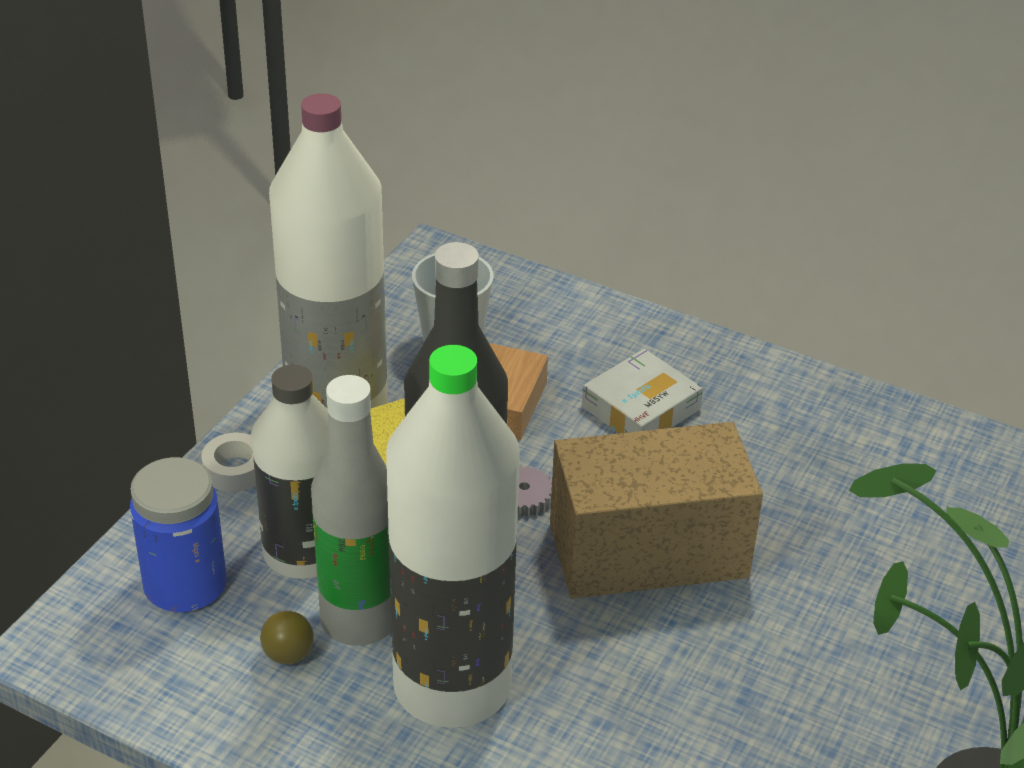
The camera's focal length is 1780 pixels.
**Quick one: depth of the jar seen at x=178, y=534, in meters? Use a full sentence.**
From the lens, the jar seen at x=178, y=534 is about 1.31 m away.

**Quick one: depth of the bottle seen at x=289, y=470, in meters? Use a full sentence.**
From the lens, the bottle seen at x=289, y=470 is about 1.33 m away.

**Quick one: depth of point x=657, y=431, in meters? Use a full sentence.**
From the lens, point x=657, y=431 is about 1.40 m away.

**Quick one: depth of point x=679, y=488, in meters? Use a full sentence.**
From the lens, point x=679, y=488 is about 1.35 m away.

